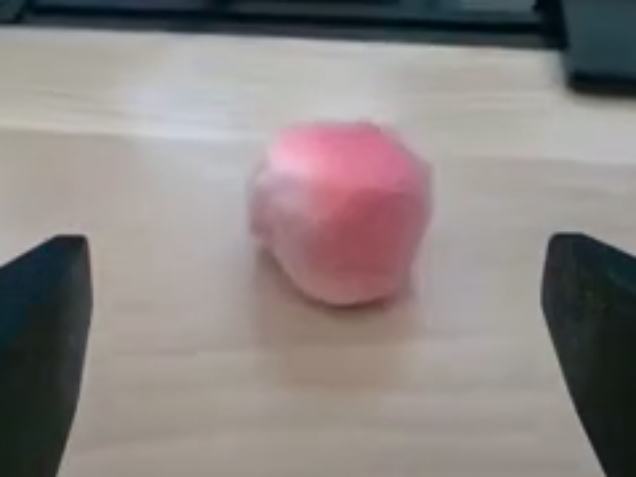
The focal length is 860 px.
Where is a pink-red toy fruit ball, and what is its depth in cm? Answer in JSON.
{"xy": [341, 177], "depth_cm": 13.5}
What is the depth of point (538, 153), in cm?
17.9
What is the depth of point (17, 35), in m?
0.22
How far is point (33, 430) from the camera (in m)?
0.09
